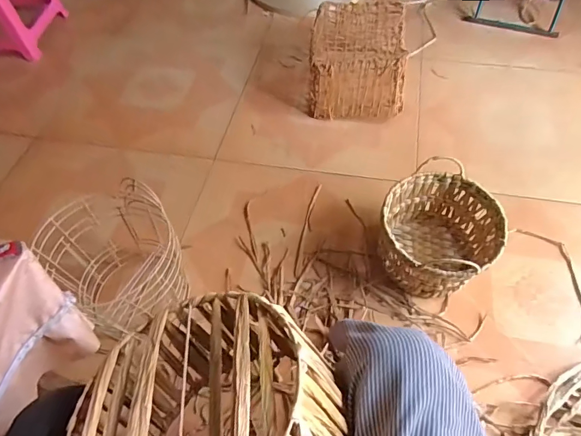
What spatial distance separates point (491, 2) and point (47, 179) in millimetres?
1756

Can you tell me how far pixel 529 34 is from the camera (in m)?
1.49

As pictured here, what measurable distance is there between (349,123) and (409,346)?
972 mm

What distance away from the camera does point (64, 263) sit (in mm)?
934

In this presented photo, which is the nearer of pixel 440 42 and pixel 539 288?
pixel 539 288

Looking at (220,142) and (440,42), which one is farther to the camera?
(440,42)

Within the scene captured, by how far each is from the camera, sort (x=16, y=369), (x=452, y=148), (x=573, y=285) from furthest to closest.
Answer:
(x=452, y=148) → (x=573, y=285) → (x=16, y=369)

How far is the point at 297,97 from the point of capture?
133.8 cm

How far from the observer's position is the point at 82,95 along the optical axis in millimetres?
1346

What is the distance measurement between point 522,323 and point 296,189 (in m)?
0.64

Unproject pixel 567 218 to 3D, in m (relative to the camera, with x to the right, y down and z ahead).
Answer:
(0.741, 0.002, 1.082)

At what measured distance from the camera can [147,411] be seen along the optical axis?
358 mm

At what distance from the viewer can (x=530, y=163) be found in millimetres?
1104

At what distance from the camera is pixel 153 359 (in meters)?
0.40

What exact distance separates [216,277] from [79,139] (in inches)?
25.34

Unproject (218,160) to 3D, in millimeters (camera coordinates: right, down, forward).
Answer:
(-212, -170, 1219)

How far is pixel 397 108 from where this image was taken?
1249mm

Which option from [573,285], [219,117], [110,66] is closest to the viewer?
[573,285]

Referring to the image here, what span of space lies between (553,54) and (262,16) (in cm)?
107.3

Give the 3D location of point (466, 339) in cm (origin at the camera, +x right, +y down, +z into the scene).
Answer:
(38.6, 26.6, 88.9)

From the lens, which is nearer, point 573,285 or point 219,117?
point 573,285

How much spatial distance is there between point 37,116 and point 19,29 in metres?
0.43

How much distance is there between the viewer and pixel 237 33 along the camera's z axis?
1586 millimetres
